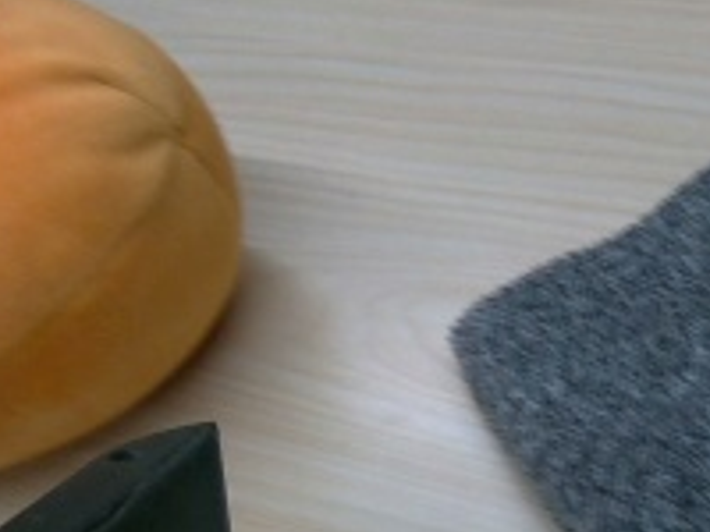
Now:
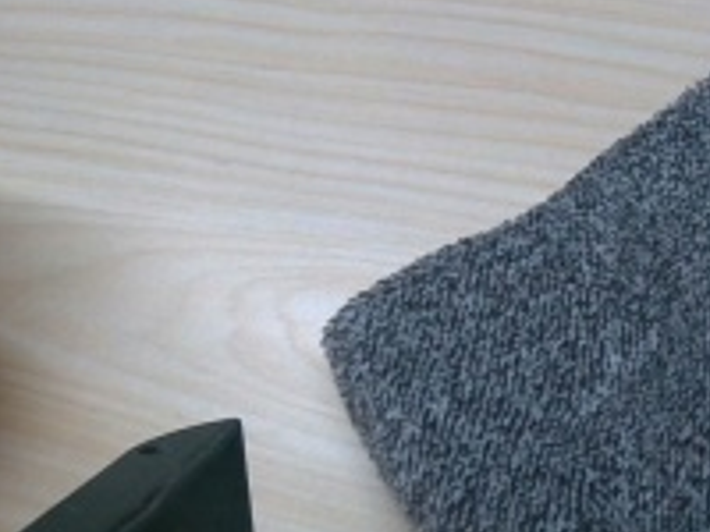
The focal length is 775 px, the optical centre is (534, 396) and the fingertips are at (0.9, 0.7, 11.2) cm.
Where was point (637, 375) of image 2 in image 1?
out of view
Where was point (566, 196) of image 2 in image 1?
[655, 217]
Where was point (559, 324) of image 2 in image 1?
[652, 321]
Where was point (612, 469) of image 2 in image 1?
[702, 436]
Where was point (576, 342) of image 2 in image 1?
[668, 336]
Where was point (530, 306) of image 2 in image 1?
[629, 307]
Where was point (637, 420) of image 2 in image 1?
out of view
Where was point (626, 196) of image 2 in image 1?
[706, 217]
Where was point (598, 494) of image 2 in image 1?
[692, 455]
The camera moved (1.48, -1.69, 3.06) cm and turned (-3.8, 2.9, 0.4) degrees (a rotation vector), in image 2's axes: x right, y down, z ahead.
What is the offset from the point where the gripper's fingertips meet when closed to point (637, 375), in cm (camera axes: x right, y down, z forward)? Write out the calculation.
Same point in image 1: out of view, so can't triangulate
Depth ≈ 16.7 cm
Right of the camera = (x − centre x) × depth ÷ focal length = (637 − 534) × 16.7 ÷ 775 = 2.2 cm
Down from the camera = (y − centre y) × depth ÷ focal length = (375 − 396) × 16.7 ÷ 775 = -0.5 cm
Offset = (right, down, depth) − fingertips = (2.2, -0.5, 16.7) − (0.9, 0.7, 11.2) = (1.3, -1.2, 5.5) cm
If I closed now, would that point be between the fingertips? no
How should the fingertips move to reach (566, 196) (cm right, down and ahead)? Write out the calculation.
Same point in image 1: (655, 217)
Lens distortion: small
Without the rotation = (655, 217) rotated by (3.8, -2.9, -0.4) degrees = (615, 163)
Disparity in x = 615 − 566 = 49 px
Pixels from centre = 615 − 534 = 81 px
Depth = (focal length × move right − pixels from centre × move ahead) ÷ disparity = (775 × 1.48 − 81 × 3.06) ÷ 49 = (1147 − 247.86) ÷ 49 = 899.14 ÷ 49 = 18.3 cm
Right of the camera = (x − centre x) × depth ÷ focal length = (566 − 534) × 18.3 ÷ 775 = 0.8 cm
Down from the camera = (y − centre y) × depth ÷ focal length = (196 − 396) × 18.3 ÷ 775 = -4.7 cm
Offset = (right, down, depth) − fingertips = (0.8, -4.7, 18.3) − (0.9, 0.7, 11.2) = (-0.1, -5.4, 7.1) cm
If I closed now, would that point be between the fingertips? no
